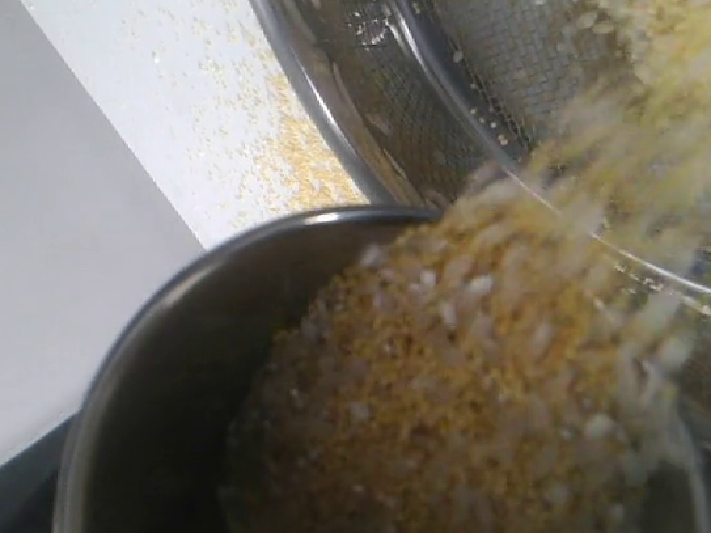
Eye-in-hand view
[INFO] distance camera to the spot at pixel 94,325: 87 centimeters.
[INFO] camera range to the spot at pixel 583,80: 16 centimeters.
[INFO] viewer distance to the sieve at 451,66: 19 centimeters.
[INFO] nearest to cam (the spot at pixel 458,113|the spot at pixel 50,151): The spot at pixel 458,113.
